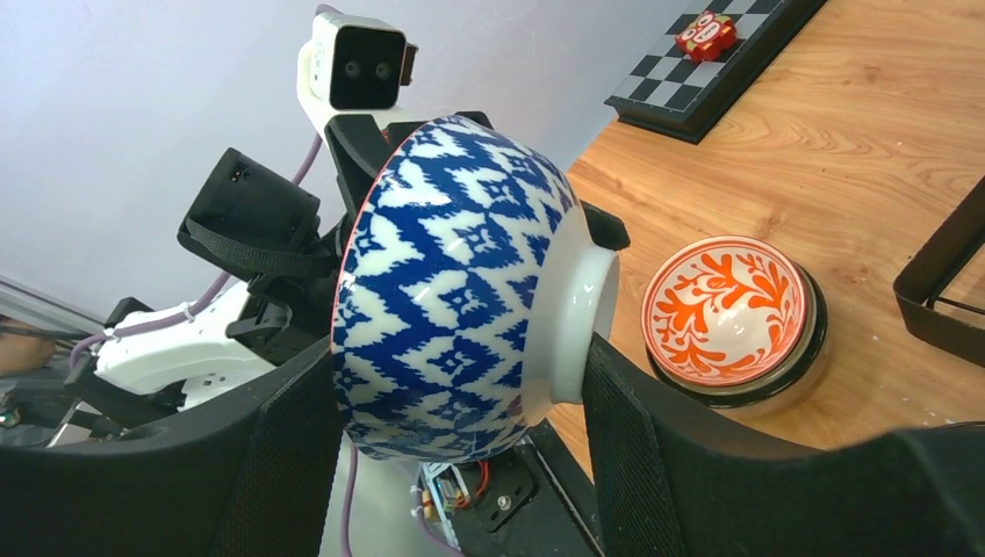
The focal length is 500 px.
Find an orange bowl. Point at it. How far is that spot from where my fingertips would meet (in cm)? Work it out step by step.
Where the fingertips would meet: pixel (468, 341), depth ≈ 14.9 cm
Orange bowl: pixel (723, 319), depth ≈ 39.9 cm
Forward = object depth - fingertip depth = 39.9 - 14.9 = 25.0 cm
Right of the fingertips ≈ 19.4 cm
Down from the fingertips ≈ 1.6 cm
Straight-line distance = √(forward² + right² + down²) = √(25.0² + 19.4² + 1.6²) = 31.7 cm
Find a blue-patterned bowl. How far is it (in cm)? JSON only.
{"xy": [480, 279], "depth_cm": 11.3}
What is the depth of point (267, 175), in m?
0.278
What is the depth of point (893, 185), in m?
0.406
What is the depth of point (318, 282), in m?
0.308
